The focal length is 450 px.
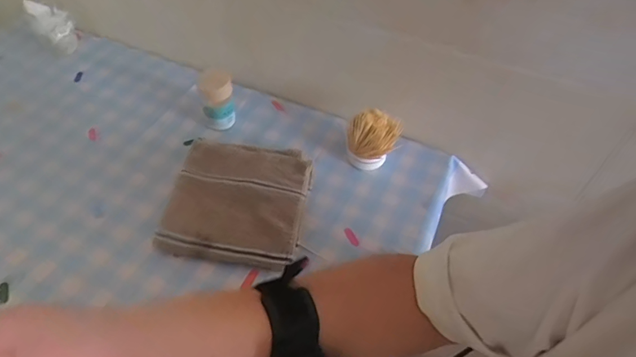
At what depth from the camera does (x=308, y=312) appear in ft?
1.043

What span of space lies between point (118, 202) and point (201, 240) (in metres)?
0.144

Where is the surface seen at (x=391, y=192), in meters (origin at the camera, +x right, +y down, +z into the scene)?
(0.100, 0.020, 0.611)

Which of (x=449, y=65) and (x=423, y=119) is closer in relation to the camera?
(x=449, y=65)

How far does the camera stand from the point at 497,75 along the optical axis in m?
0.595

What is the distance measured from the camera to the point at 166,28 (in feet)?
2.727

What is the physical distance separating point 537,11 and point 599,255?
12.00 inches

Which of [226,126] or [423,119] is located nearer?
[226,126]

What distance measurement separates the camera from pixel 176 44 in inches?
33.55

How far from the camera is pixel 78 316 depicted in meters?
0.269

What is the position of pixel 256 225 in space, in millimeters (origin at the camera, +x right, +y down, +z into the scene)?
(-73, 57, 534)

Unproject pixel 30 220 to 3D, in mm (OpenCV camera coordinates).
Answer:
(-358, 52, 553)

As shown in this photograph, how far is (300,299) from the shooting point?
1.057ft

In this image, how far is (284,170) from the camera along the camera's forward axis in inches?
23.20

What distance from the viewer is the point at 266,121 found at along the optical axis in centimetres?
68.8

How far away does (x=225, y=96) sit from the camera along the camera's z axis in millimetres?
643

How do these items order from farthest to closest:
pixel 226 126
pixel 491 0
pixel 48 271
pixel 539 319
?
pixel 226 126, pixel 48 271, pixel 491 0, pixel 539 319

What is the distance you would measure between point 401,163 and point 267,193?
0.660 ft

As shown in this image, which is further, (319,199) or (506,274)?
(319,199)

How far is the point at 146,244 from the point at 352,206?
0.264 metres

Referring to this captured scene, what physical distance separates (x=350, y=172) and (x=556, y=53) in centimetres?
29.3

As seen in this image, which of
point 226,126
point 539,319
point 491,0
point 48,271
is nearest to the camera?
point 539,319

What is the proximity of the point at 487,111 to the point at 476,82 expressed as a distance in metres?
0.079
